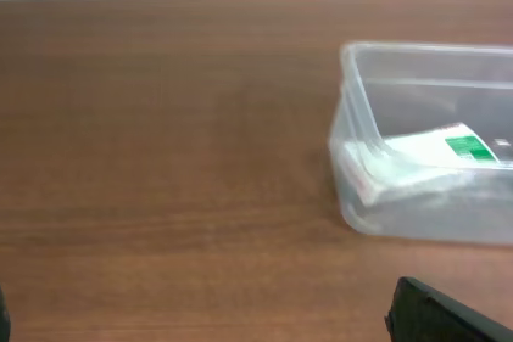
Query: Can you tell me the distance from the gripper's fingers to the container at column 422, row 88, in m? Leave out the unit.
Result: 0.337
